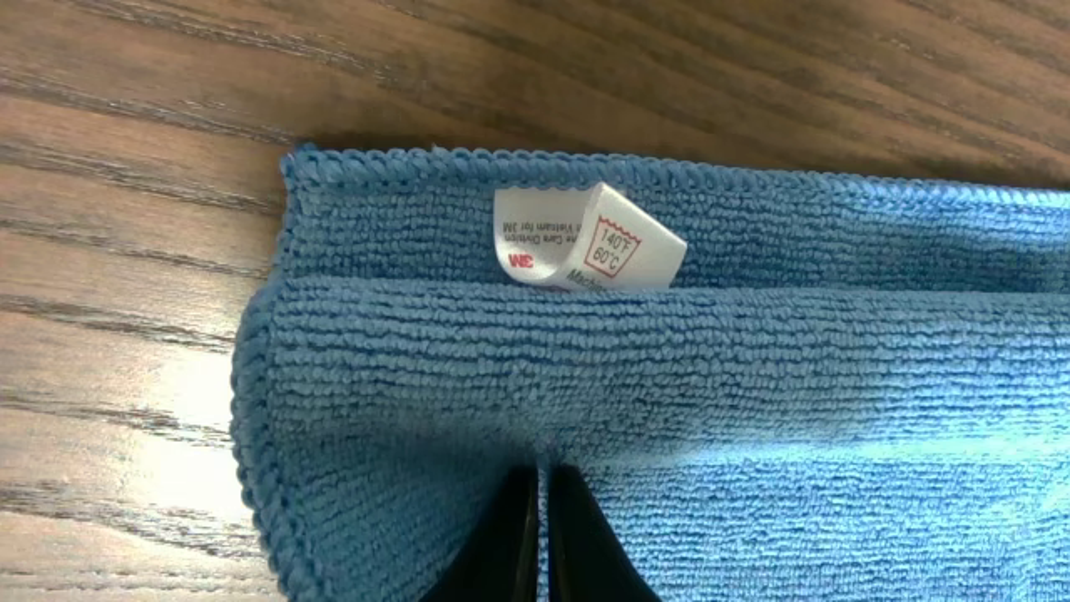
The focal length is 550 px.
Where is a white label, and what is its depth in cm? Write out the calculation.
Location: (577, 241)
Opposite edges: (495, 242), (673, 234)
Apparent span = sqrt((673 - 495)^2 + (242 - 234)^2) = 178 px
Actual span ≈ 2.8 cm
Depth = focal length * actual span / apparent span = 550 * 2.8 / 178 = 8.7 cm
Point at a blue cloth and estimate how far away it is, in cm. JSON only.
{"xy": [799, 408], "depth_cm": 8.3}
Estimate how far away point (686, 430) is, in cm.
8.3
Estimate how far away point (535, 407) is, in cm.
7.6
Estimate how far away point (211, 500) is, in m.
0.086
